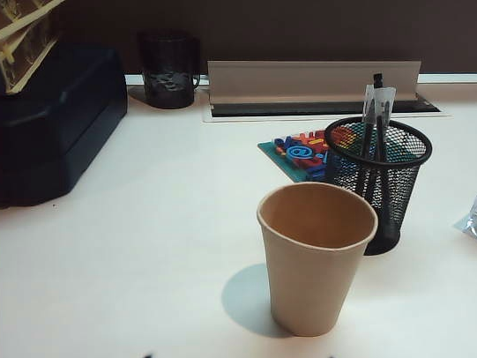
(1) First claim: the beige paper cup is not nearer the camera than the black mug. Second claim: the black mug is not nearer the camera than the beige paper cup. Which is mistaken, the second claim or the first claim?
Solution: The first claim
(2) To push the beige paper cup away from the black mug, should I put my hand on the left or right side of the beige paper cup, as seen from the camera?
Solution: Left
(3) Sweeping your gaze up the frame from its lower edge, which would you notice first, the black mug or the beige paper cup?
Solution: The beige paper cup
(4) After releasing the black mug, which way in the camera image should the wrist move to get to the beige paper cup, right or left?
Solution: Right
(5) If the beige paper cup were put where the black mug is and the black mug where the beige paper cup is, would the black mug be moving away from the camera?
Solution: No
